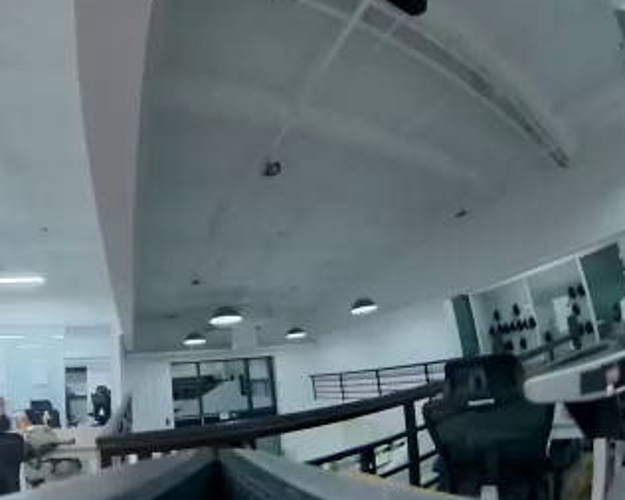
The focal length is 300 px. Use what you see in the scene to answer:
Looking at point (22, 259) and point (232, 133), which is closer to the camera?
point (232, 133)

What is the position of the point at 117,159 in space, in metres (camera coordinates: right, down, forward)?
(-0.819, -0.437, 1.117)

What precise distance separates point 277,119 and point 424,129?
5.693 ft

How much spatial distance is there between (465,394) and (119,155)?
171.1 cm

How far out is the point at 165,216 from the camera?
11.986ft

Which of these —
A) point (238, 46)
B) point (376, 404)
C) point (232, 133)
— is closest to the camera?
point (376, 404)

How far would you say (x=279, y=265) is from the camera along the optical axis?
5799mm

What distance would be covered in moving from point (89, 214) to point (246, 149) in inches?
93.20

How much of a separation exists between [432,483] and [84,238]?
16.611 feet

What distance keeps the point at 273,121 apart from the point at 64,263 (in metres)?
4.295

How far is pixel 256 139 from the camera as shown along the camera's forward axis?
3.059 metres

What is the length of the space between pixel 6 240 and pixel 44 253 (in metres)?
0.713

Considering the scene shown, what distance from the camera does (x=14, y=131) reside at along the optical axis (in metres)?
1.883

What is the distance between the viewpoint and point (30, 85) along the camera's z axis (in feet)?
5.408

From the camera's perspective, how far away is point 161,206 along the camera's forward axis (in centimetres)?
345.8

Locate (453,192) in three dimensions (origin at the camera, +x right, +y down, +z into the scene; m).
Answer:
(2.246, -0.925, 4.863)

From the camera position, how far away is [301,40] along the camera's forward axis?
2.273 metres

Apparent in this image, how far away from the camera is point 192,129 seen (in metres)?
2.690

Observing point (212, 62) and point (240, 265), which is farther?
point (240, 265)

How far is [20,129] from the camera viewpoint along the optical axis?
1905 millimetres

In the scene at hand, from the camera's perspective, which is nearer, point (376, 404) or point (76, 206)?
point (376, 404)

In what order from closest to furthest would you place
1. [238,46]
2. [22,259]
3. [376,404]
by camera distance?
[376,404] < [238,46] < [22,259]

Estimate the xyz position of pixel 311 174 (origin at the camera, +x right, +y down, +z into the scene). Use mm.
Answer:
(6, -928, 3782)
